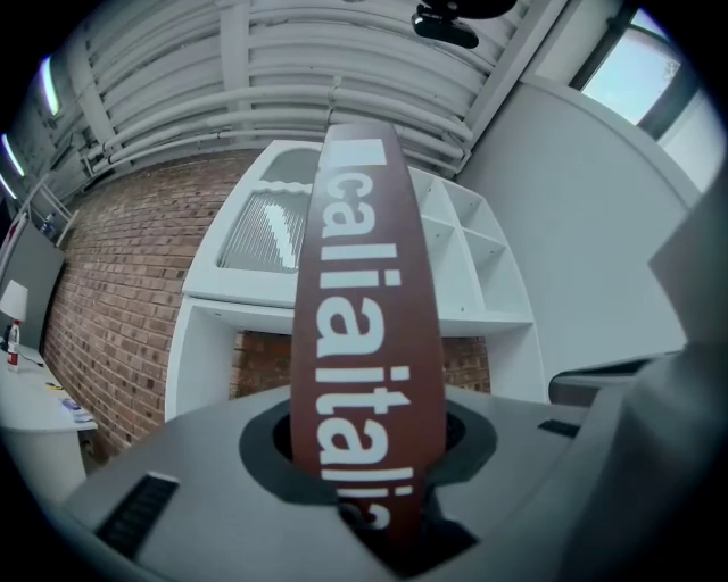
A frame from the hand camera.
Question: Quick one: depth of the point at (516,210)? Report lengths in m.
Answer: Looks like 0.783 m.

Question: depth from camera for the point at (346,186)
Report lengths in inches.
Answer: That's 3.2 in.

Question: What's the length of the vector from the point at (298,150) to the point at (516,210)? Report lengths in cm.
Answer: I get 120.3 cm.

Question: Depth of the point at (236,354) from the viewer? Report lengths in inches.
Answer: Approximately 19.2 in.

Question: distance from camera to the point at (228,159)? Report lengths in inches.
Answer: Approximately 35.0 in.

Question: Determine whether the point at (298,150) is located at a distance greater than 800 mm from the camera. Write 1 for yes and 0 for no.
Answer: 0

